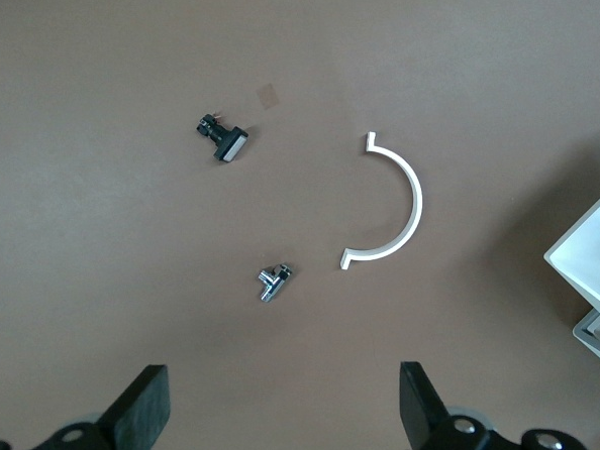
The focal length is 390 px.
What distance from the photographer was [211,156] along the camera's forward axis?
553mm

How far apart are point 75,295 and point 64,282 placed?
25 mm

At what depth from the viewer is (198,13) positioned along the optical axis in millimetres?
523

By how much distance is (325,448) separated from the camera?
62.2cm

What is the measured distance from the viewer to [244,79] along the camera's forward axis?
0.534 meters

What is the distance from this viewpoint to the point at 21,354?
615 millimetres

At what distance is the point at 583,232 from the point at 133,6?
614mm

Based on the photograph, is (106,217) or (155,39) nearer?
(155,39)

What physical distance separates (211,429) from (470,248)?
0.489 meters

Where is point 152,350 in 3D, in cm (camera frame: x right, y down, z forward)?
(-22.7, 19.3, 60.6)

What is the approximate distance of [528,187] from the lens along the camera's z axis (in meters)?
0.541

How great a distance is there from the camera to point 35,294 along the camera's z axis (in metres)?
0.598

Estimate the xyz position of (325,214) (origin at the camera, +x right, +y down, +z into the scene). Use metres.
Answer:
(0.037, -0.015, 0.560)

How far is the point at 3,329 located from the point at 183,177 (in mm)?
372

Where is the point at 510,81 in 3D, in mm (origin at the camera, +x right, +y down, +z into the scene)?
(286, -196, 520)

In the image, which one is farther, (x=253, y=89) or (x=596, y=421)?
(x=596, y=421)

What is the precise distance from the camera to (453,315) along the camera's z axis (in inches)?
22.71

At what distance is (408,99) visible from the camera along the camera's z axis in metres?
0.529

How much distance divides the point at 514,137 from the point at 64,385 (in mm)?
772

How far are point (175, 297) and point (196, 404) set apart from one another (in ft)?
0.584
